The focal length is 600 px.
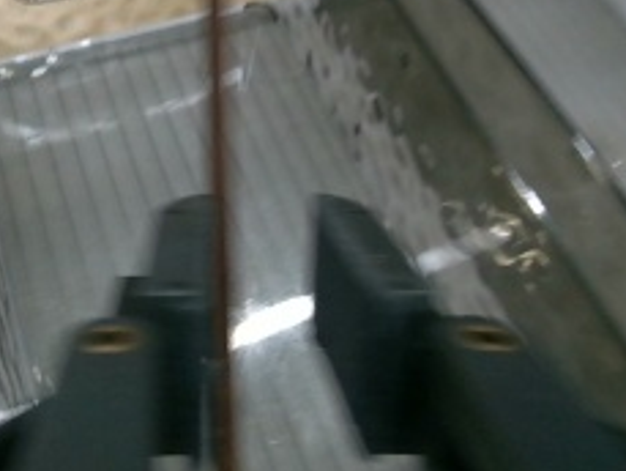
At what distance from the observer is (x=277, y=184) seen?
0.243 m

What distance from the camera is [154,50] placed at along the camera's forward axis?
260mm

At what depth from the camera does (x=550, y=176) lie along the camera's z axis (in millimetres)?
198

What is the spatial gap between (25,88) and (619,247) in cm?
22.6

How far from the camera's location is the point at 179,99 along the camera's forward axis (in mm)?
251

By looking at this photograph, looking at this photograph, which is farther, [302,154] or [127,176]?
[302,154]

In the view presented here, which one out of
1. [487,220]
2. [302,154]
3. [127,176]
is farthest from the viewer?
[302,154]

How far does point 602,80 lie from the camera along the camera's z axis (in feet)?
1.003

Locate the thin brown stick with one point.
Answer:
(217,80)

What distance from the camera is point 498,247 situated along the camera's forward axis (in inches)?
7.48

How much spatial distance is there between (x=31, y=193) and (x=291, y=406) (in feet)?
0.418

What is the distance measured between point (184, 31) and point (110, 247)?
0.369ft

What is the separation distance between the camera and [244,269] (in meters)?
0.226

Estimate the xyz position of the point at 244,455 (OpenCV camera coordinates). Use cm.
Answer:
(-2.3, 7.3, 19.9)

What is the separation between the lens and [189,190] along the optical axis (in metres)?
0.235

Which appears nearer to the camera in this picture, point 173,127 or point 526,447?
point 526,447

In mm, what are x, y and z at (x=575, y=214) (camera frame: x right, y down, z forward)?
(78, -7, 195)
